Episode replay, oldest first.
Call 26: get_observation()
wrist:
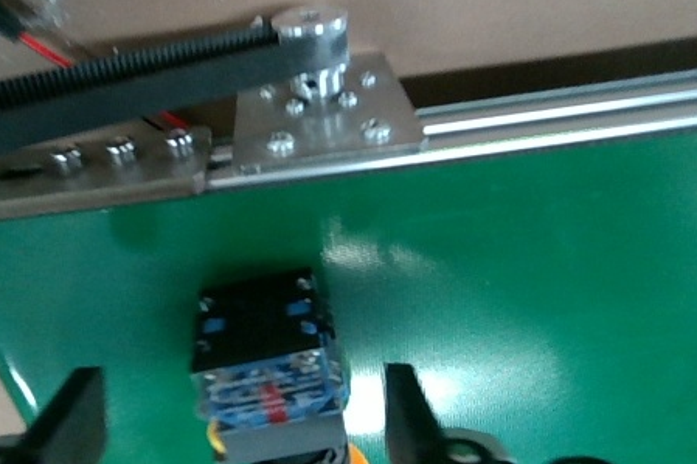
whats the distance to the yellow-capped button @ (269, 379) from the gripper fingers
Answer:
0.9 in
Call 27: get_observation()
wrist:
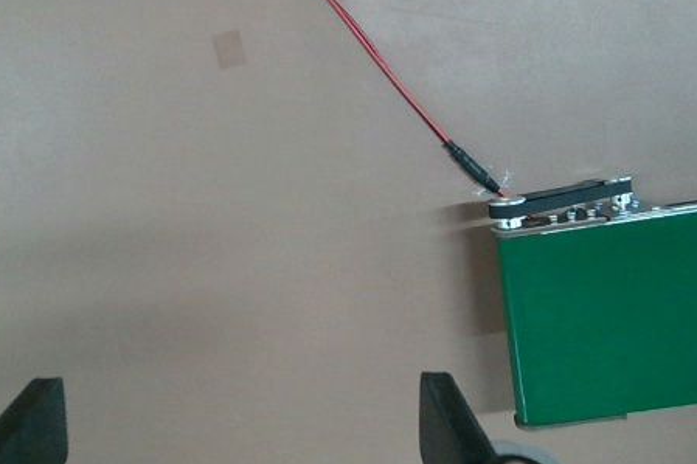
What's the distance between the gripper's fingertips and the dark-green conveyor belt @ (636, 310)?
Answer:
15.8 in
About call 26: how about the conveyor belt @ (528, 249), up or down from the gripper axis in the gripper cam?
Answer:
up
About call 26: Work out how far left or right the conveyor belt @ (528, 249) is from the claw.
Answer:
3.0 in right
